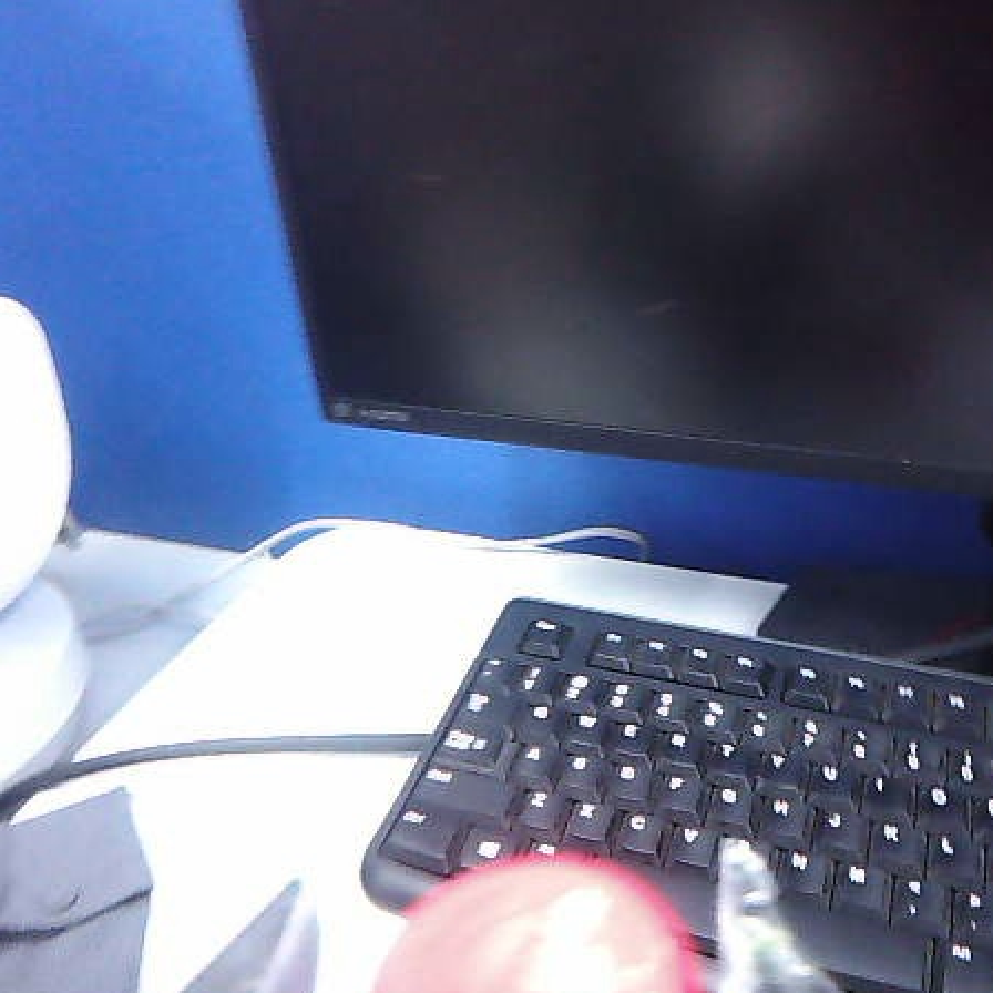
How far does the hand have to reach forward to get level with the grey cloth at (16, 916)? Round it. Tell me briefly.
Answer:
Estimated 15 cm.
Is the grey cloth at (16, 916) left or right of the robot hand? Tell me briefly.
Answer:
The grey cloth at (16, 916)? left.
wrist view, how much up or down to line the jaws with the grey cloth at (16, 916)? Round it. Tell me briefly.
Answer:
Nudge it 22 cm down.
